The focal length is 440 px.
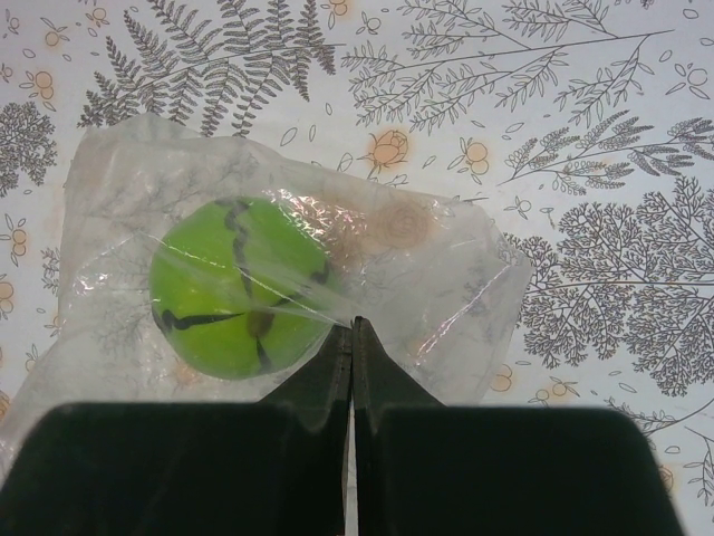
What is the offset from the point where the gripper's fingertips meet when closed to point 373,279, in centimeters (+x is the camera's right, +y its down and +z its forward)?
(1.0, -1.5, 8.6)

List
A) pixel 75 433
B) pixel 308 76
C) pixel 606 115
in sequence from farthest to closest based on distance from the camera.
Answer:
pixel 308 76 → pixel 606 115 → pixel 75 433

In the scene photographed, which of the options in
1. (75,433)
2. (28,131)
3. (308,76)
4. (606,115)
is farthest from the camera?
(28,131)

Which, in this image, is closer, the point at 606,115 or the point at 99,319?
the point at 606,115

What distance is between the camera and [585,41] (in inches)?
8.30

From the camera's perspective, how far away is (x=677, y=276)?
0.213 metres

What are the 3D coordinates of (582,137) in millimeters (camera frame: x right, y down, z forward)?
(111, -67, 215)

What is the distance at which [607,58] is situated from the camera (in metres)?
0.210

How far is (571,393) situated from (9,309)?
0.339 m

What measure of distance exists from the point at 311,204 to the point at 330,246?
25mm

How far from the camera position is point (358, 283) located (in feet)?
0.776

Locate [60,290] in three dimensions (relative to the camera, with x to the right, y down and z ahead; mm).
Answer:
(-183, 11, 268)

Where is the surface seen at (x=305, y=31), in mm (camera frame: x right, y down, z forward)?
(-28, -128, 231)

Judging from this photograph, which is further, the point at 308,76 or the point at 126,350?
the point at 126,350

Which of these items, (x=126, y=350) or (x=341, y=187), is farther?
(x=126, y=350)

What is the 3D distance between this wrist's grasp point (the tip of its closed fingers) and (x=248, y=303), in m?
0.051

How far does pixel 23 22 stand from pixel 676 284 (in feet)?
1.274

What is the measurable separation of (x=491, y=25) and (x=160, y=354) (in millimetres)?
258

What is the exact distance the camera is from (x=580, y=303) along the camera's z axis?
0.221 metres

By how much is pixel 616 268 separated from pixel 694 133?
0.072m

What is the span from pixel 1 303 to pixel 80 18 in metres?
0.181

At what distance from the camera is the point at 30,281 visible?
0.271 meters

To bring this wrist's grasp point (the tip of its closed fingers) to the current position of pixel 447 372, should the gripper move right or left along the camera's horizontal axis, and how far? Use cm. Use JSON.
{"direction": "right", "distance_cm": 5.0}

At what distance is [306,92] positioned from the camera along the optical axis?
23.4 cm

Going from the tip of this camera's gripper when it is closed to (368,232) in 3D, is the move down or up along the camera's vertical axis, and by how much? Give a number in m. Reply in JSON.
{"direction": "up", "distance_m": 0.040}

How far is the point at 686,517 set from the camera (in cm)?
22.3

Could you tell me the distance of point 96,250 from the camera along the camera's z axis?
261 mm
